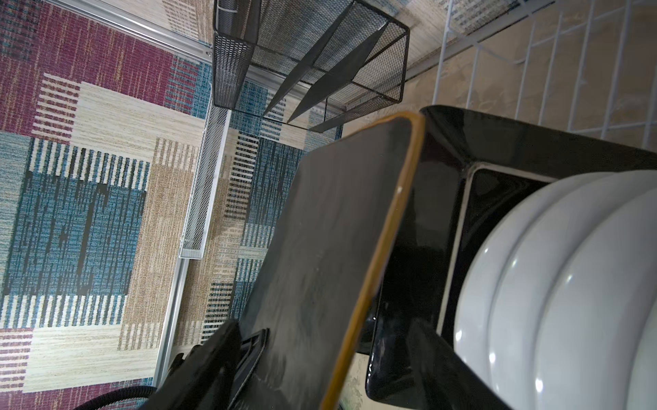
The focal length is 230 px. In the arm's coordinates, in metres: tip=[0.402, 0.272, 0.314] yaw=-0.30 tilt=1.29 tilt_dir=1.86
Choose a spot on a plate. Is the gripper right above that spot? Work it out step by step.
Plate: pixel (592, 303)
Spot straight below the gripper: (322, 334)
Error right in the picture ≈ 0.051 m
Error up in the picture ≈ 0.011 m
Picture right, in the arm's axes = (cos(yaw), sin(yaw)) = (cos(-0.30), sin(-0.30)) = (0.955, -0.296)
Picture up, in the arm's axes = (-sin(yaw), cos(yaw)) = (0.296, 0.955)
Move = error right × picture right + error up × picture up = 0.051 × (0.955, -0.296) + 0.011 × (0.296, 0.955) = (0.052, -0.005) m
Goal = tip + move = (0.402, 0.272) + (0.052, -0.005) = (0.454, 0.267) m
Length of the move = √(0.052² + (-0.005)²) = 0.052 m
Lined up (within 0.02 m)? 0.052 ≥ 0.02, so no
